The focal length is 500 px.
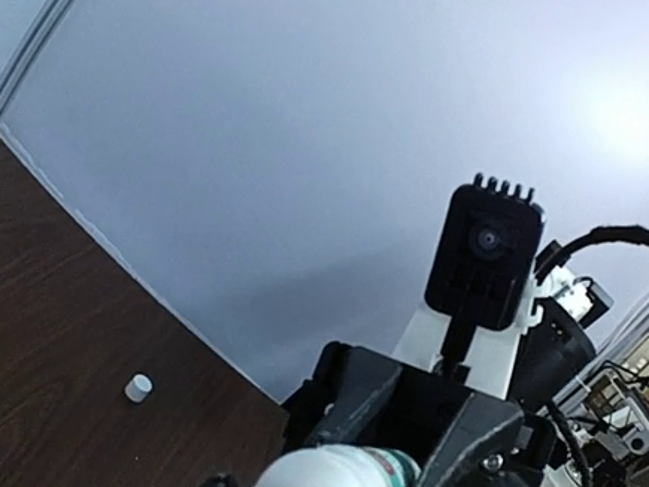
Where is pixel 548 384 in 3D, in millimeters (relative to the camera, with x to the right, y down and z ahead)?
(118, 75, 241)

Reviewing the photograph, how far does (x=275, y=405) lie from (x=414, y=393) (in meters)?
0.585

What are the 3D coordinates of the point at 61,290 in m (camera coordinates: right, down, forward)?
(-0.325, 0.058, 0.563)

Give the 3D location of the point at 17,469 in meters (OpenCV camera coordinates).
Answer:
(-0.266, 0.192, 0.349)

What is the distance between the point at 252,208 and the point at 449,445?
2.057 ft

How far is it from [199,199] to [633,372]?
2.429 feet

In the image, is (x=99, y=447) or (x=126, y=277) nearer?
(x=99, y=447)

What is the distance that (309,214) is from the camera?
2.363 ft

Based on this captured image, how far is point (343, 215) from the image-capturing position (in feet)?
2.344

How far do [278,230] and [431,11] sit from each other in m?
0.383

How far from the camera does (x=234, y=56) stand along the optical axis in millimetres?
682

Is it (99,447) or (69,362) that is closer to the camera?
(99,447)

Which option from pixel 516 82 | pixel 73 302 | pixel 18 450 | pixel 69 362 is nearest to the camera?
pixel 18 450

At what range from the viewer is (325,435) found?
4.77 inches

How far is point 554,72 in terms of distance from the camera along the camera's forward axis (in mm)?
630

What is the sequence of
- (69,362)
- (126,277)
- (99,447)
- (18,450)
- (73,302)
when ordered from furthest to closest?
(126,277) → (73,302) → (69,362) → (99,447) → (18,450)

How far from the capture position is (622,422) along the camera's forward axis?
2.383 feet

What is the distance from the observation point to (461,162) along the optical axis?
26.63 inches

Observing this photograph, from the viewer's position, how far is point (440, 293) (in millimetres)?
182

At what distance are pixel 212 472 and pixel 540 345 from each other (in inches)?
16.65

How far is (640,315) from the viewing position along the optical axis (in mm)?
671

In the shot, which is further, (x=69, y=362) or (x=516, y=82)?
(x=516, y=82)

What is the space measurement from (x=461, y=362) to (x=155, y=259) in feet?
2.158
